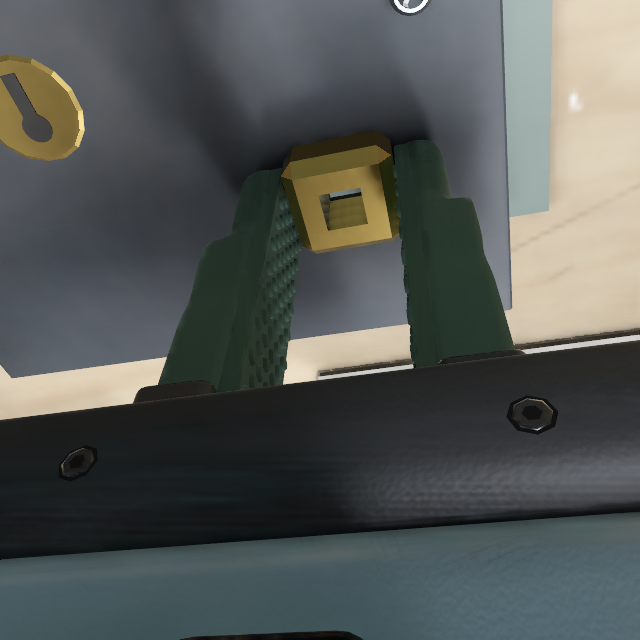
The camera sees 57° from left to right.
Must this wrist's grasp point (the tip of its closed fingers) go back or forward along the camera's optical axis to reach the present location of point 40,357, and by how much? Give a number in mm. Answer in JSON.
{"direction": "forward", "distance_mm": 50}

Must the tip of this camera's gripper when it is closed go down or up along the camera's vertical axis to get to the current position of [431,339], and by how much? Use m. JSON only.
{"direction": "down", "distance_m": 0.035}

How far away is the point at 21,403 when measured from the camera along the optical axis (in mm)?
364

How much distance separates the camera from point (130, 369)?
1.112ft

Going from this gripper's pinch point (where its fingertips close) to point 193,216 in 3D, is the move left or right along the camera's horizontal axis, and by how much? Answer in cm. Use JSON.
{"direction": "left", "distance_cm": 4.0}

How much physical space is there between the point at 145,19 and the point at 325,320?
9.3 centimetres

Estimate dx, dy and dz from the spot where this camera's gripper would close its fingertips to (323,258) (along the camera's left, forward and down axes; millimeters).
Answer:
(5, 17, 15)

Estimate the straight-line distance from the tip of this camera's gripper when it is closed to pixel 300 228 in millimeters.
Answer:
15

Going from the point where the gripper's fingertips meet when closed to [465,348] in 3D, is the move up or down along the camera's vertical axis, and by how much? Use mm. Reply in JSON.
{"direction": "down", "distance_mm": 36}

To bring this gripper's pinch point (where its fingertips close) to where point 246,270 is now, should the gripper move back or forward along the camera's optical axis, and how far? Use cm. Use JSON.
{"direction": "back", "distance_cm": 3.5}

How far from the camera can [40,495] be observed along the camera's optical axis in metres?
0.07

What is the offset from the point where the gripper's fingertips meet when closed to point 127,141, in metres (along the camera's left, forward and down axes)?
(0.054, -0.004, -0.012)

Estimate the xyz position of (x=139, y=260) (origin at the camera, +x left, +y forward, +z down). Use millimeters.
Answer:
(52, 170, -17)

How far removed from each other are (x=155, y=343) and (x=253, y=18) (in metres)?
0.10

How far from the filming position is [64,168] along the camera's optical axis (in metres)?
0.15

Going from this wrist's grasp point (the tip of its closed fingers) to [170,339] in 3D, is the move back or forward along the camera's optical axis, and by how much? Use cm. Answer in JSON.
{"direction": "forward", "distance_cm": 4.1}

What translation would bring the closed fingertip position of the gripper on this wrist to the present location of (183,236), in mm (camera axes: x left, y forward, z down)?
(44, 14, 9)

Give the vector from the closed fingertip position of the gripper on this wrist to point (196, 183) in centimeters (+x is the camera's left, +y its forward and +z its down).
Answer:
(3.8, 0.3, -0.3)

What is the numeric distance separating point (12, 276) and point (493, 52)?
0.14 metres

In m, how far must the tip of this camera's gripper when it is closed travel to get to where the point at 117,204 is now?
0.06
